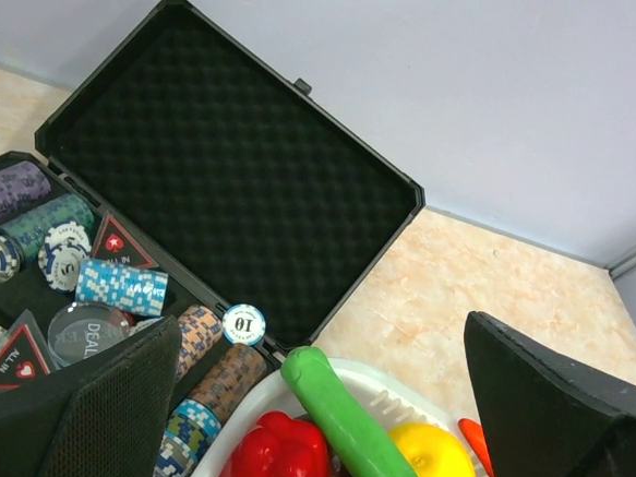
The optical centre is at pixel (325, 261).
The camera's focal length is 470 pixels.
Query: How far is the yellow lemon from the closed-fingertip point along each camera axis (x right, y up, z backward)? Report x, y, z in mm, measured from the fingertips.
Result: (71, -104, -155)
